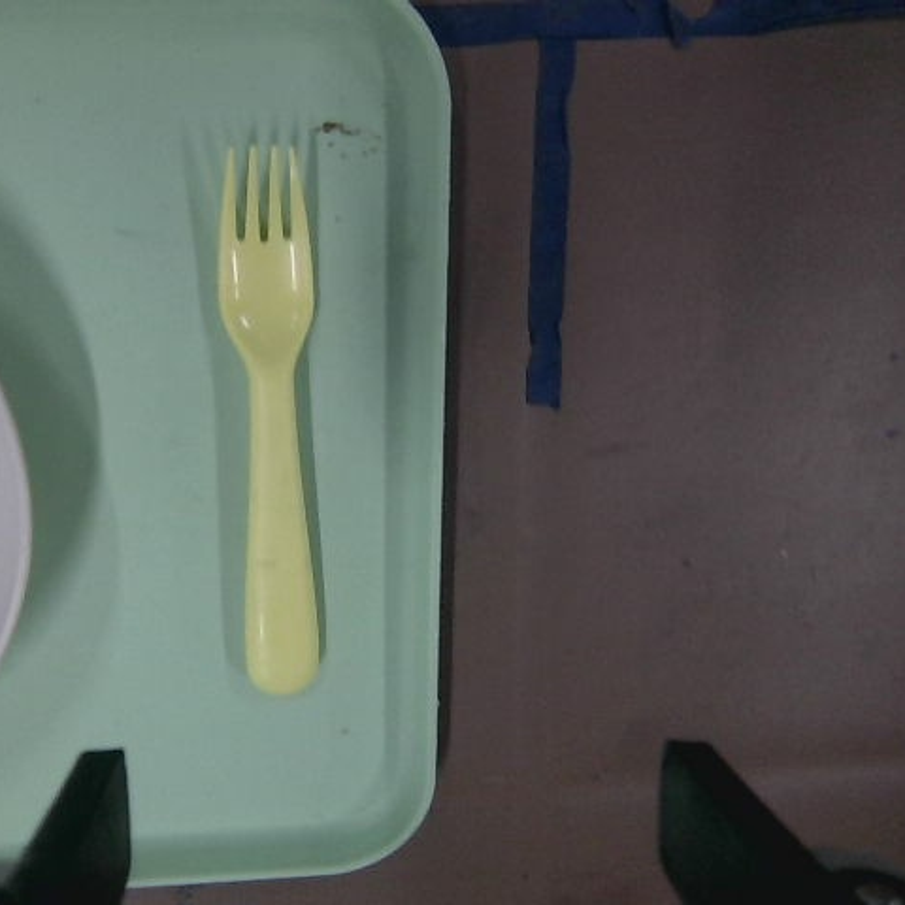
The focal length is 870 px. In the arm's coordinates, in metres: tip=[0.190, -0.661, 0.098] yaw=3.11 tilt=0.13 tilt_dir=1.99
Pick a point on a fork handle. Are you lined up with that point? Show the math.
Fork handle: pixel (279, 592)
Where the gripper would land: (345, 573)
Offset right in the image ≈ -0.020 m
Offset up in the image ≈ -0.003 m
Image right, in the arm's axes = (cos(yaw), sin(yaw)) = (cos(3.11), sin(3.11)) = (-1.000, 0.032)
Image up, in the arm's axes = (-sin(yaw), cos(yaw)) = (-0.032, -1.000)
Move = offset right × image right + offset up × image up = -0.020 × (-1.000, 0.032) + (-0.003) × (-0.032, -1.000) = (0.020, 0.002) m
Target = tip + move = (0.190, -0.661) + (0.020, 0.002) = (0.210, -0.659) m
Distance to move = √(0.020² + 0.002²) = 0.02010 m
Lined up (within 0.02 m)? 0.02010 ≥ 0.02, so no
